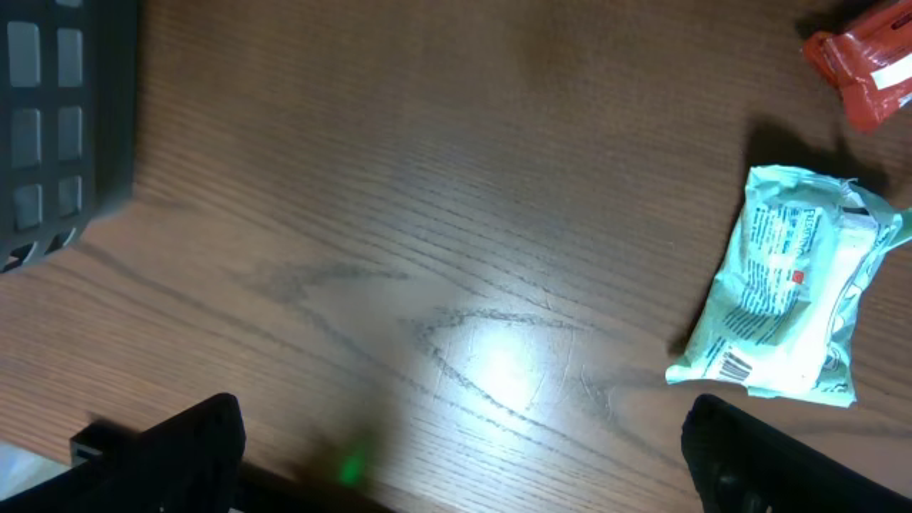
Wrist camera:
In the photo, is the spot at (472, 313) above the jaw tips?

Yes.

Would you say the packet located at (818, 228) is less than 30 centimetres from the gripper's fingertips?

Yes.

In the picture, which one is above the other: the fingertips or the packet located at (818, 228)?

The packet located at (818, 228).

